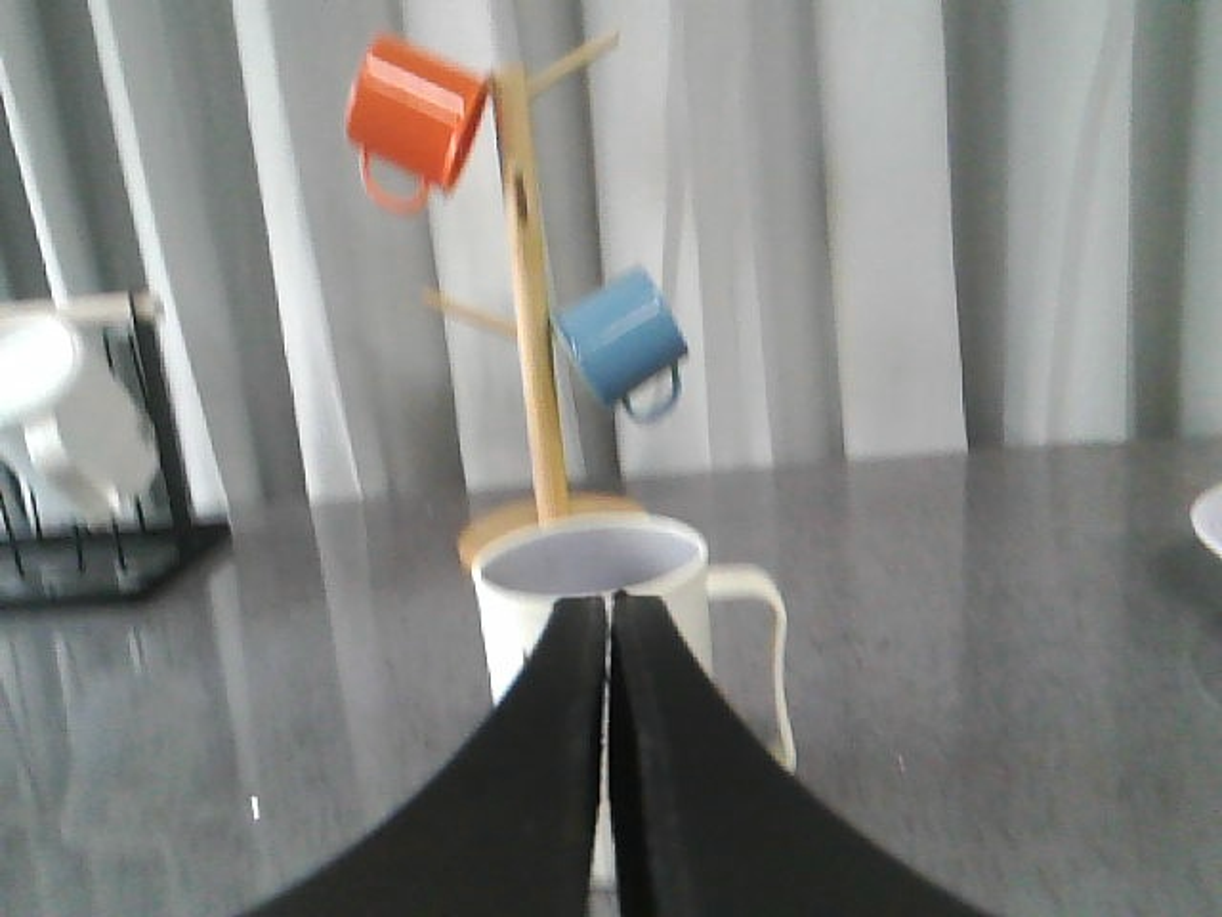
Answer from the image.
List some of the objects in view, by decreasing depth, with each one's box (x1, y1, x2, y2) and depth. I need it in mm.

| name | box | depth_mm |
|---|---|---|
| white curtain | [0, 0, 1222, 510] | 715 |
| black dish rack | [0, 294, 229, 609] | 652 |
| blue mug | [554, 267, 687, 422] | 580 |
| wooden mug tree | [426, 32, 640, 565] | 566 |
| white cup | [0, 313, 158, 523] | 554 |
| orange mug | [348, 34, 489, 214] | 546 |
| white bowl | [1190, 483, 1222, 558] | 476 |
| white cup | [472, 512, 796, 886] | 358 |

